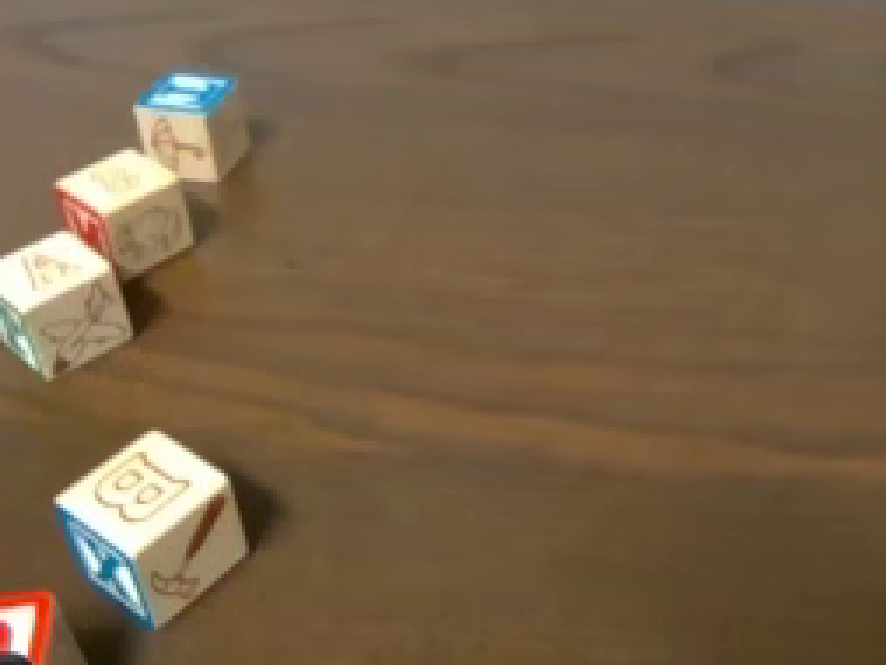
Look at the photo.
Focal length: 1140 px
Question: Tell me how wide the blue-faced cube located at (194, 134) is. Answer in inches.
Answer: 1.5

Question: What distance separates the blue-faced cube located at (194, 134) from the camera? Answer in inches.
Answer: 16.3

